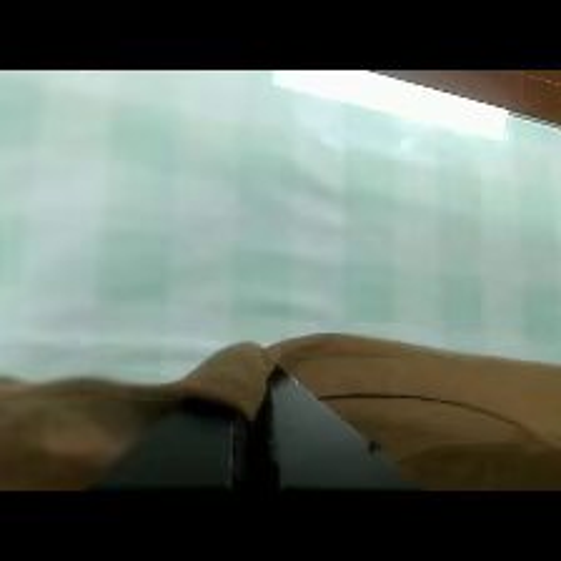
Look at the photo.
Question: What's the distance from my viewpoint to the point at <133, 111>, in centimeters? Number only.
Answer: 35.5

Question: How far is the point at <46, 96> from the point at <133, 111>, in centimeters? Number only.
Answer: 4.9

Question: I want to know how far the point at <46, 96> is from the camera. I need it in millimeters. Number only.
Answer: 337

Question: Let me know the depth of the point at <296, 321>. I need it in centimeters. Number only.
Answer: 37.5

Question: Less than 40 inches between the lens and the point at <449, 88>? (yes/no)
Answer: yes

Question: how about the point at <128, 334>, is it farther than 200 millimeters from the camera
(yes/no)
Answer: yes

